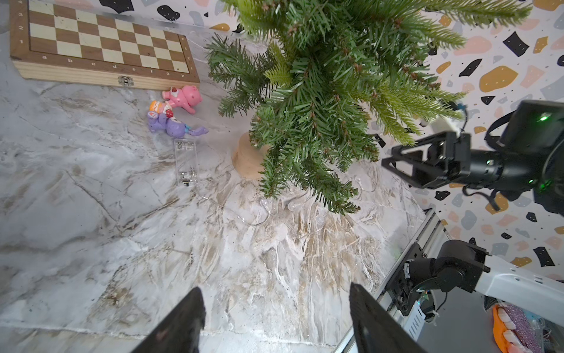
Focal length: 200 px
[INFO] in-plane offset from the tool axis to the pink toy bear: 17.4 cm to the left / 5.6 cm up
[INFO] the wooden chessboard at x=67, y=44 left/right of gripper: Left
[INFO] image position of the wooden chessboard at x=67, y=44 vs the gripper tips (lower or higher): Higher
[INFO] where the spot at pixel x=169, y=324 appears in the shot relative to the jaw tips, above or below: Below
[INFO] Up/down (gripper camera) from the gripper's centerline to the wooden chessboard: Up
